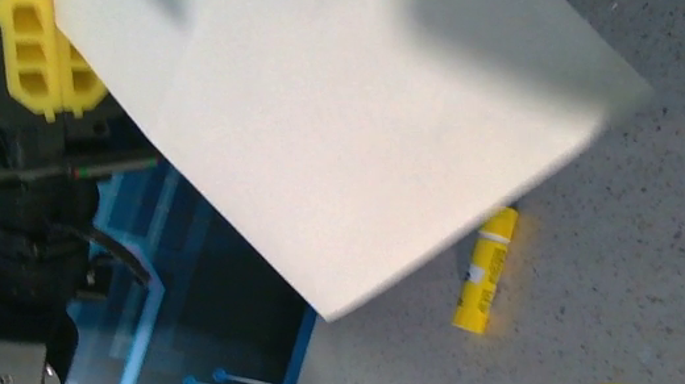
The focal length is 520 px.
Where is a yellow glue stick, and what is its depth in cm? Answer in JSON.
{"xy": [495, 233], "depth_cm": 39.9}
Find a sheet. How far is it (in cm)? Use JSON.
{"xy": [366, 75], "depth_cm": 12.1}
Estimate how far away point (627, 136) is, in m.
0.339
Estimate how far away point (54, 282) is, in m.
0.273
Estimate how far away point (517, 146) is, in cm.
10.7
